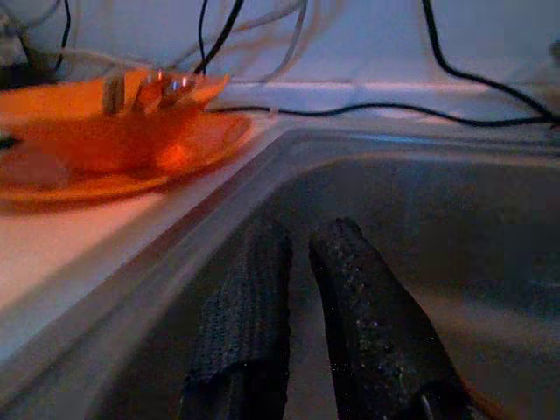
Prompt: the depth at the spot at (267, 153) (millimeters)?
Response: Looks like 315 mm.

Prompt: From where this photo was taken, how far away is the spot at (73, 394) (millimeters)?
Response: About 115 mm from the camera.

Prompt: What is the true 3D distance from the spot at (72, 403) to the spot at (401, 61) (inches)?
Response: Roughly 15.0 in.

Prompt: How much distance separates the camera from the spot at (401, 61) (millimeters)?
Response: Approximately 361 mm.

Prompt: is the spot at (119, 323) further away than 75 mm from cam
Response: Yes.

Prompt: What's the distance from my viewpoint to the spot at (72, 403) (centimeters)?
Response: About 11.3 cm from the camera.

